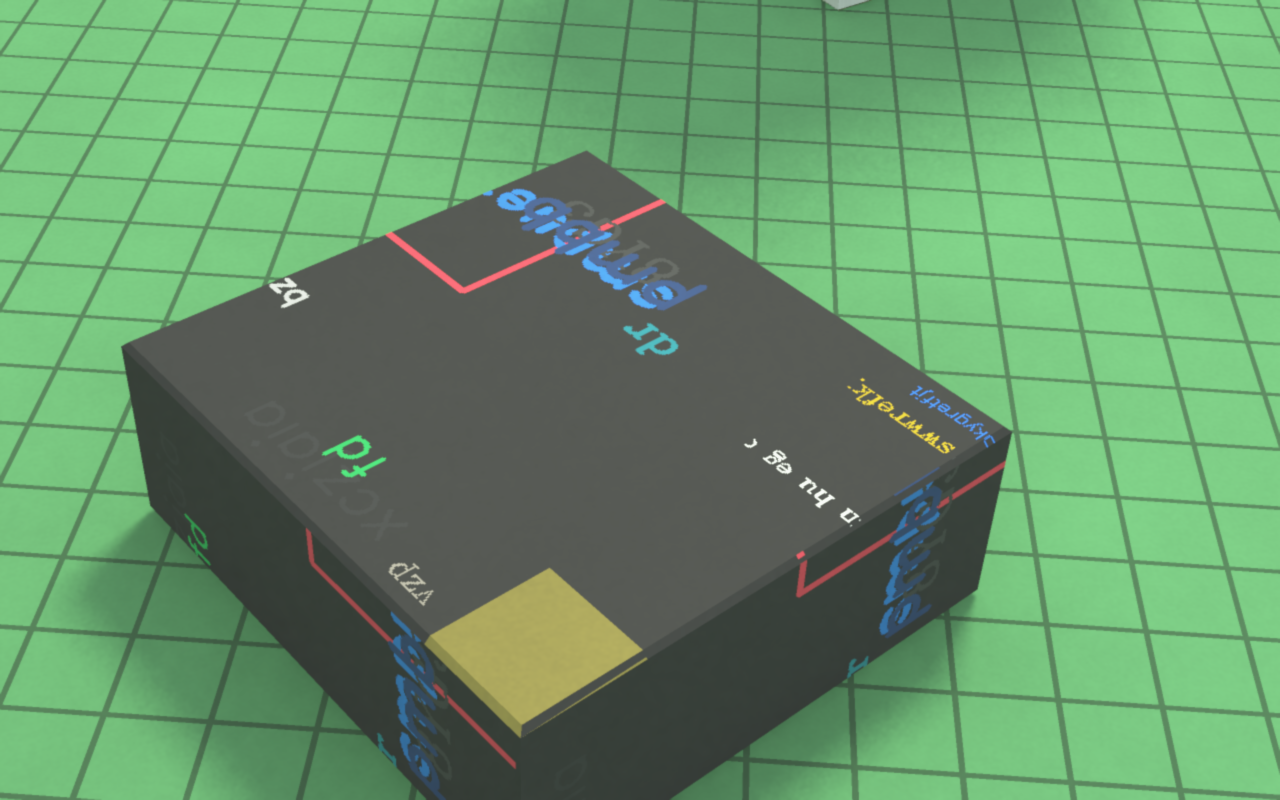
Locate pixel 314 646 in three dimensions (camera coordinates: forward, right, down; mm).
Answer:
(225, -40, 30)

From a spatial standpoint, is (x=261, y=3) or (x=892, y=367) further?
(x=261, y=3)

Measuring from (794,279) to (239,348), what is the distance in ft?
0.340

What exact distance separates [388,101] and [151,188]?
50 millimetres

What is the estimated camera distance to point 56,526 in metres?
0.251

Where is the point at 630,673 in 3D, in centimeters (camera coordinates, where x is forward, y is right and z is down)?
(19.6, -0.1, 3.0)

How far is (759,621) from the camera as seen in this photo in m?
0.210

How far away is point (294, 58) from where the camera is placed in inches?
13.91

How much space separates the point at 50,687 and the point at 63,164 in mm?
124

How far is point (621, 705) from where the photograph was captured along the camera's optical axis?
0.198 metres

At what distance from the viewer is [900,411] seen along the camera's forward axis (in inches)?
9.05

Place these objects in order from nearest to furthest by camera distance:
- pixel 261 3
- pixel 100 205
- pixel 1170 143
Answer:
pixel 100 205 < pixel 1170 143 < pixel 261 3

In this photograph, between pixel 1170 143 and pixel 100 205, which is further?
pixel 1170 143

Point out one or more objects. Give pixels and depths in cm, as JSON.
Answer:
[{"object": "box", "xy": [562, 488], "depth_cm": 21.6}]

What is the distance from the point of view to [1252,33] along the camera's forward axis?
376 mm

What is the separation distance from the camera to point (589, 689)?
193 mm

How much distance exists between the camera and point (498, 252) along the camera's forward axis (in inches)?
9.98

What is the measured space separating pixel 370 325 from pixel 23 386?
0.067m
